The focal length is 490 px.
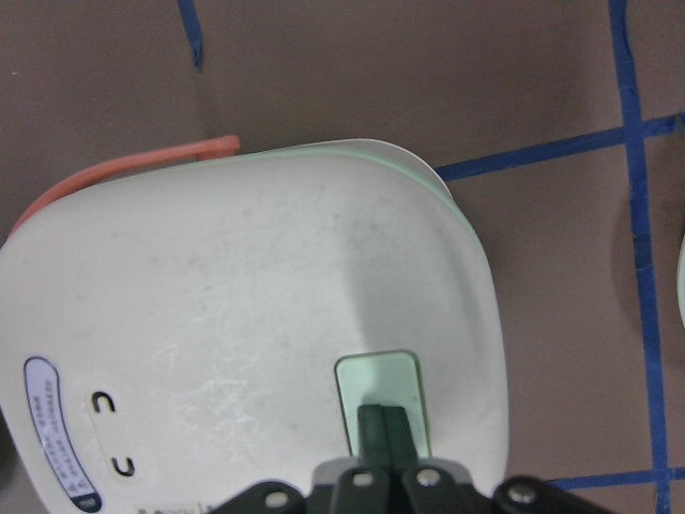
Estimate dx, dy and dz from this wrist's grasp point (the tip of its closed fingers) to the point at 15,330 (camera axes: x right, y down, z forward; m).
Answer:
(-0.123, -0.034, 0.006)

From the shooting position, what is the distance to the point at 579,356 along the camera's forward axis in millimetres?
329

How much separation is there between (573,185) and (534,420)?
6.51 inches

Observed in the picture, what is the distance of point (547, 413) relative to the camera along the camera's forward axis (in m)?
0.344

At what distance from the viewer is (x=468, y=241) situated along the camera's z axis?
6.10 inches

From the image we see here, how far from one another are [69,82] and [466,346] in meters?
0.317

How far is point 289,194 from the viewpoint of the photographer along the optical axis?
144mm

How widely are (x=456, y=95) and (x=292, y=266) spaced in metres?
0.196

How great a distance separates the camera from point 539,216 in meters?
0.307

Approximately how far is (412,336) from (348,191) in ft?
0.154

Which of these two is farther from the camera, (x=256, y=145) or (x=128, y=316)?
(x=256, y=145)

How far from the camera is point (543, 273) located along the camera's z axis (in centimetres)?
31.7

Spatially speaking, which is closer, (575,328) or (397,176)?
(397,176)

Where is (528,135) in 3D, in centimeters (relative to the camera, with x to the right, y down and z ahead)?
(10.7, -7.0, 29.4)

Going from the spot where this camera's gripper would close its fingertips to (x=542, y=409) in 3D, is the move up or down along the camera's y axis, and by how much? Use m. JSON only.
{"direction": "down", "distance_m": 0.048}

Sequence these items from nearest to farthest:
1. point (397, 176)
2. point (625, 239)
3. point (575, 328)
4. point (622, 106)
point (397, 176), point (622, 106), point (625, 239), point (575, 328)

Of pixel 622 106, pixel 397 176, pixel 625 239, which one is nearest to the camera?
pixel 397 176

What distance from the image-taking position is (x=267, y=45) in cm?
30.2

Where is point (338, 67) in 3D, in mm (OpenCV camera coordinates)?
(-6, -112, 300)

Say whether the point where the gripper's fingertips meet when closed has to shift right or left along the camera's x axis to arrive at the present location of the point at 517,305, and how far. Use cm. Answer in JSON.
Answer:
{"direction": "right", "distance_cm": 10.0}

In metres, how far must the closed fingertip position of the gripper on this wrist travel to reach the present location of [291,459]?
0.030

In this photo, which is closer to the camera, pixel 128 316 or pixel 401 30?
pixel 128 316

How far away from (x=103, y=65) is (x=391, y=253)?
276mm

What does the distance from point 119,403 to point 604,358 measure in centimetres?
29.5

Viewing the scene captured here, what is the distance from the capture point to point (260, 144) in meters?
0.320

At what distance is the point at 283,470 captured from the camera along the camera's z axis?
0.534 ft

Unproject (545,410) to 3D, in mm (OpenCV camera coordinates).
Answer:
(136, 109, 344)
